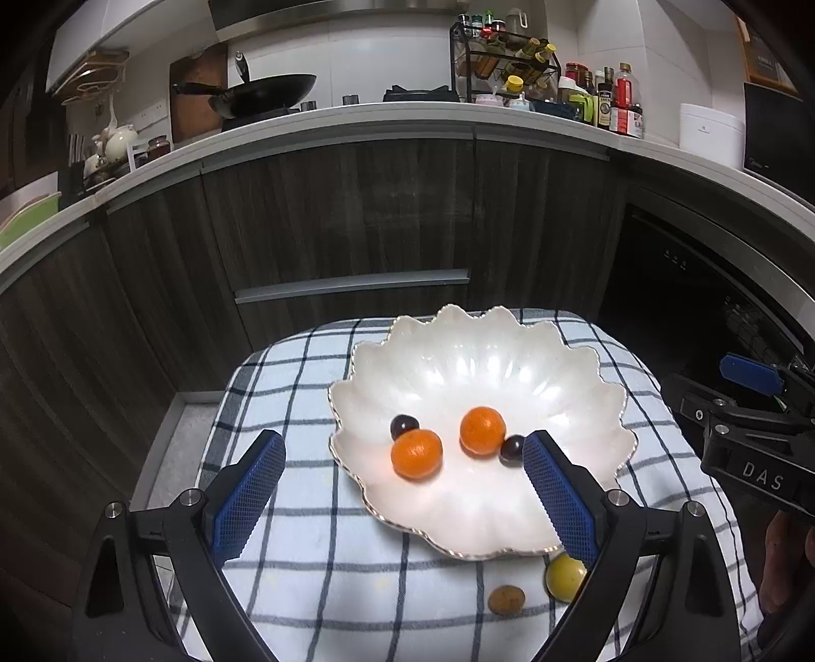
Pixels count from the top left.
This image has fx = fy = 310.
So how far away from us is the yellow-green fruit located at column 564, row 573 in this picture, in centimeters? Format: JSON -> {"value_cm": 16.1}
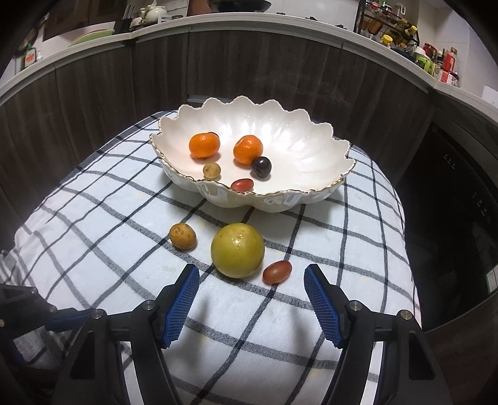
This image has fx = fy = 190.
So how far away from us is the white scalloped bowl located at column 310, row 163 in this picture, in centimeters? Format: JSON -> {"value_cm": 29.4}
